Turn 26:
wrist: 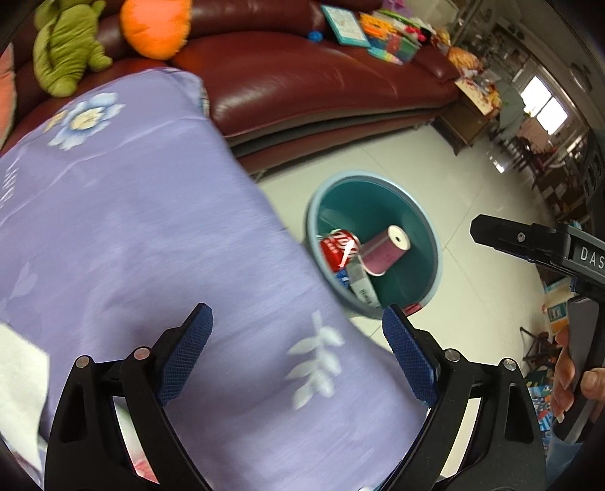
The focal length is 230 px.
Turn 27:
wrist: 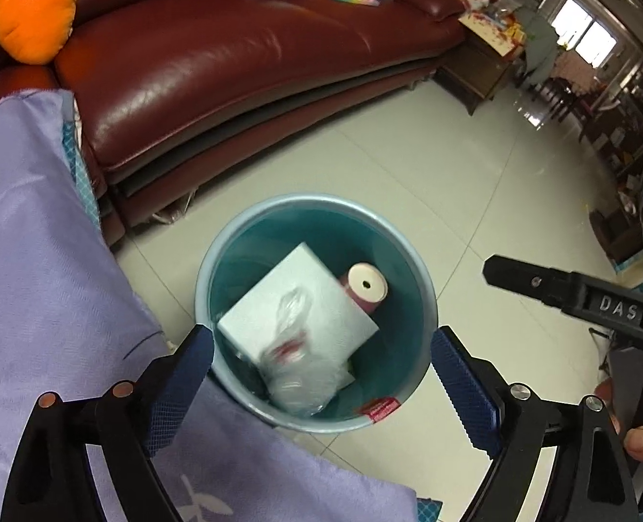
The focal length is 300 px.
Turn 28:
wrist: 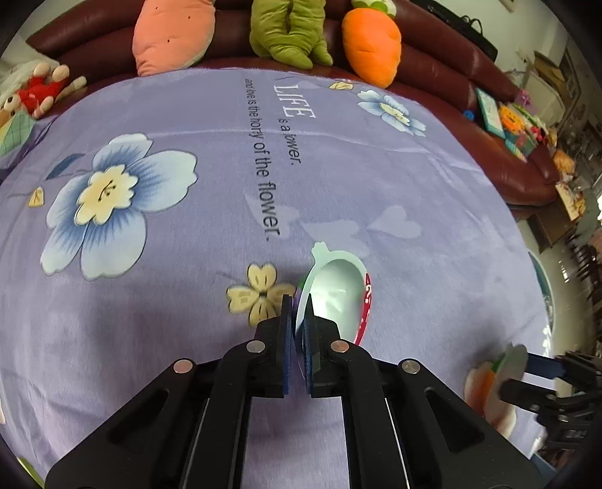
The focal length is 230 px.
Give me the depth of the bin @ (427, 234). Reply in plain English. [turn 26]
The image puts the bin @ (427, 234) at a depth of 13.7 inches.
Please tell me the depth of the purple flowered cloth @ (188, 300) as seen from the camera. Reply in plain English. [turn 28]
The purple flowered cloth @ (188, 300) has a depth from the camera of 4.8 inches.
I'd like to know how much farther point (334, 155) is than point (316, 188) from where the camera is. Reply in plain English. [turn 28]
Relative to the camera, point (334, 155) is deeper than point (316, 188) by 1.1 inches.
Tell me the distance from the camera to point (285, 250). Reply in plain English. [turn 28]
Looking through the camera, point (285, 250) is about 6.0 inches away.
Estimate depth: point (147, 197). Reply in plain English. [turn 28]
From the lens, point (147, 197) is about 6.0 inches away.
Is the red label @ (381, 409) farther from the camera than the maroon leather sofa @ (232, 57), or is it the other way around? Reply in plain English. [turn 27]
Between the red label @ (381, 409) and the maroon leather sofa @ (232, 57), the one lying at greater depth is the maroon leather sofa.
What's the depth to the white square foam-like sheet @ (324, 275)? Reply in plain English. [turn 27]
The distance from the camera to the white square foam-like sheet @ (324, 275) is 13.1 inches.
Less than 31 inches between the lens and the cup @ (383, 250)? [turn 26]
yes
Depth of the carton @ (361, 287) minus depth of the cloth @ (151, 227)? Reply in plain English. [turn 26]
Along the depth axis, the carton @ (361, 287) lies beyond the cloth @ (151, 227) by 8.6 inches.
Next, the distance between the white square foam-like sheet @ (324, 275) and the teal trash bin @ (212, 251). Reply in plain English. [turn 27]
In the real scene, the white square foam-like sheet @ (324, 275) and the teal trash bin @ (212, 251) are separated by 5.2 inches, point to point.
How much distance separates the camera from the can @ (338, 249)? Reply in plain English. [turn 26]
The camera sees the can @ (338, 249) at a depth of 14.8 inches.
